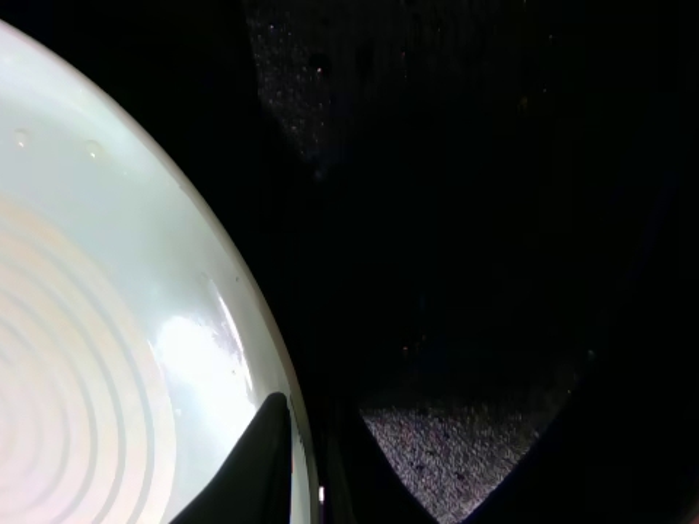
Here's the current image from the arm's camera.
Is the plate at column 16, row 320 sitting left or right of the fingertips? left
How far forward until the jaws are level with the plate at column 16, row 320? 2.2 cm
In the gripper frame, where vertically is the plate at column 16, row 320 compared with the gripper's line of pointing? 1.2 cm up
